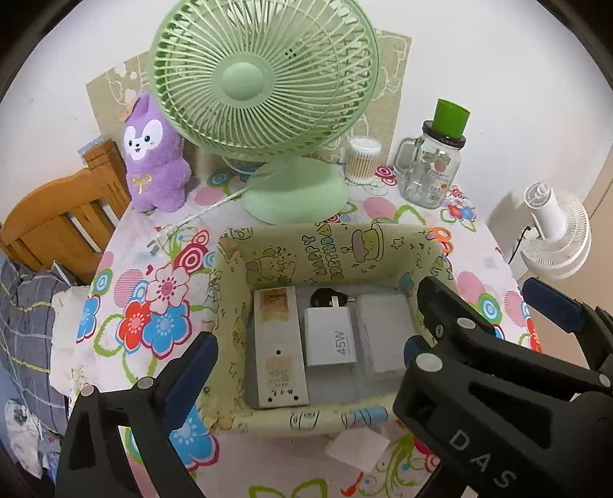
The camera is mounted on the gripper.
- the purple plush at x=153, y=153 or the pale green fabric box at x=330, y=245 nearer to camera
- the pale green fabric box
- The point at x=285, y=294: more than 300 millimeters from the lens or not? Return a boolean.
- false
- What's the depth of the point at x=295, y=447 in this frame (millimetres)?
- 175 millimeters
- I'm trying to figure out if the green desk fan at x=268, y=96 or the point at x=292, y=325 is closer to the camera. Which?
- the green desk fan at x=268, y=96
- What's the z-distance of the long white box at x=277, y=345 from the camera (millimetres)?
- 209 millimeters
